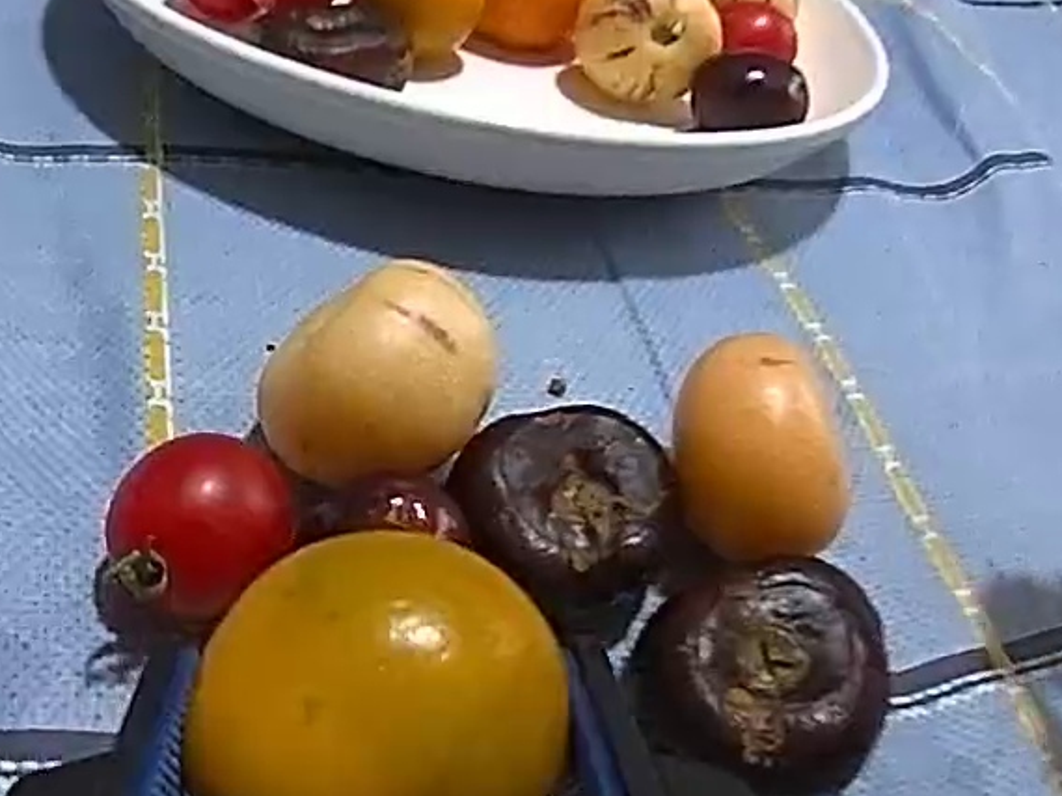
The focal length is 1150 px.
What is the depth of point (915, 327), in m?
0.276
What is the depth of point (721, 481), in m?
0.190
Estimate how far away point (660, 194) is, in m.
0.273
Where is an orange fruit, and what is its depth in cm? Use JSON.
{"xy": [373, 733], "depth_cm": 9.8}
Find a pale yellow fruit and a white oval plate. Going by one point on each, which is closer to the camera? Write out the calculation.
Pale yellow fruit: at (384, 371), depth: about 18.2 cm
White oval plate: at (507, 127), depth: about 24.1 cm
Comparison: 18.2 < 24.1
Closer to the camera: pale yellow fruit
